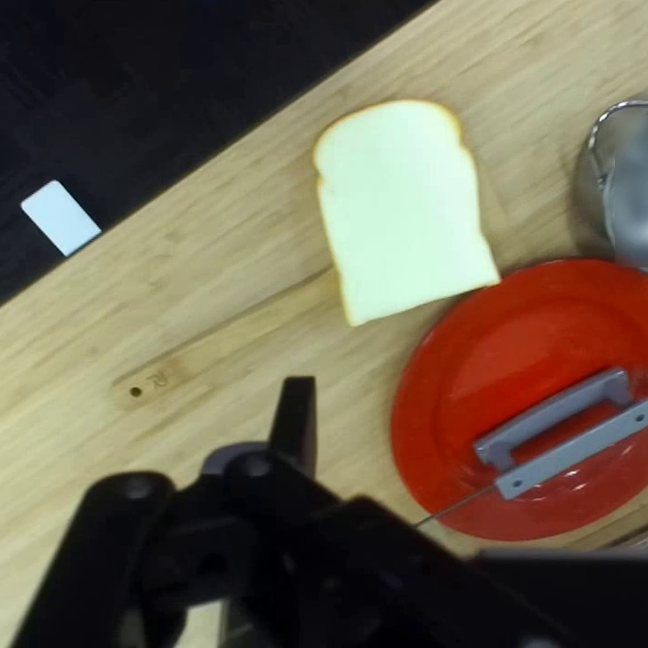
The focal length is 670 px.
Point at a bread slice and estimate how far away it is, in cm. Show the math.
Pixel: (392, 159)
Opposite edges: (378, 105), (425, 303)
Apparent span = sqrt((425 - 378)**2 + (303 - 105)**2) = 204 px
Physical span ~ 13.4 cm
Distance = focal length * physical span / apparent span = 670 * 13.4 / 204 = 44.0 cm
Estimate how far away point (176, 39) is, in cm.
115.0
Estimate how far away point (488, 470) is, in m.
0.56
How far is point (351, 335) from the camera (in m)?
0.50
